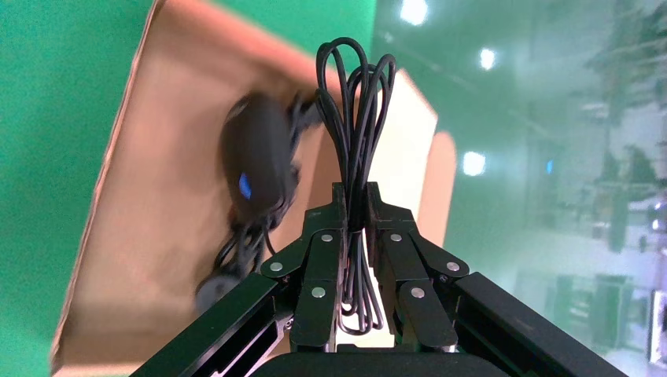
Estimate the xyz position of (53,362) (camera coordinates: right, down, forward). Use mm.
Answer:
(-151, 91, 182)

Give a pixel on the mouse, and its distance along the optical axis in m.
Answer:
(258, 162), 0.228 m

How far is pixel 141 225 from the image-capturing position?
0.207 metres

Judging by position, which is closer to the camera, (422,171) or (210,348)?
(210,348)

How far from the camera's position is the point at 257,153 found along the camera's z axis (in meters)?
0.228

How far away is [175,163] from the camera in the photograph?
0.717ft

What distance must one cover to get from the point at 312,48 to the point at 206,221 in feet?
0.531

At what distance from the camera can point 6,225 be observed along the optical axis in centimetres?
17.1

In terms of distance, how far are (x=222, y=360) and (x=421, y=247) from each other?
65 mm

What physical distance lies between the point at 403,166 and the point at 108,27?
0.868 ft

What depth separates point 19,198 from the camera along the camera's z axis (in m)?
0.173

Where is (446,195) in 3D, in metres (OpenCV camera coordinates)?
(0.130, 0.004, 0.402)

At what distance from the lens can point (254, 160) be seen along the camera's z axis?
0.228 metres

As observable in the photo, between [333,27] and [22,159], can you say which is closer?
[22,159]

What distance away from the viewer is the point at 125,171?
0.201 m

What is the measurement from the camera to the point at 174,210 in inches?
8.60

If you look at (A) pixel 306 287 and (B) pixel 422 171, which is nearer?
(A) pixel 306 287

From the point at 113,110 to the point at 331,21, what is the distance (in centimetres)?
18.7
